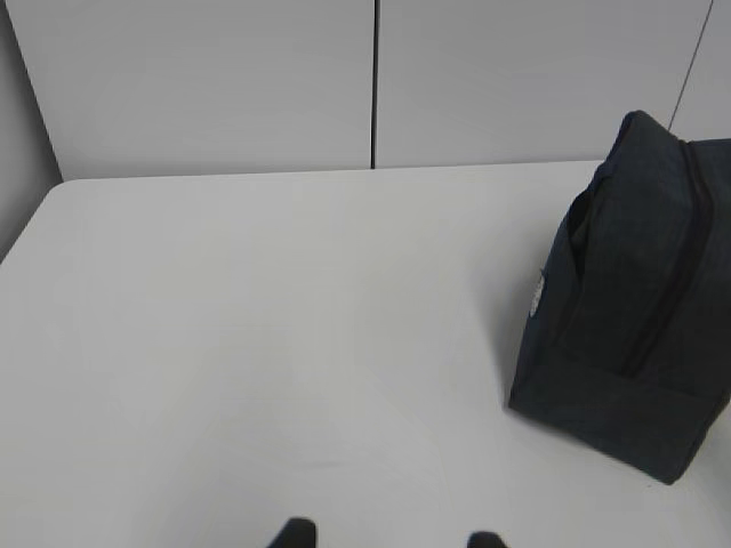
[request] Of point (455, 110) and the bag at (628, 309), is the latter farther from the camera? Answer in JSON.
[reply] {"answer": false}
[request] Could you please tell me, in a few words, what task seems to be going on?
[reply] Possibly reaching for a dark bag
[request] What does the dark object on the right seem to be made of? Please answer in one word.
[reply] Fabric
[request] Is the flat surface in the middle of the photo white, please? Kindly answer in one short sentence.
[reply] Yes, the surface is white.
[request] Could you estimate how far point (88, 500) is from the camera? (Unit: millimeters) Answer in JSON.
[reply] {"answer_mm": 348}
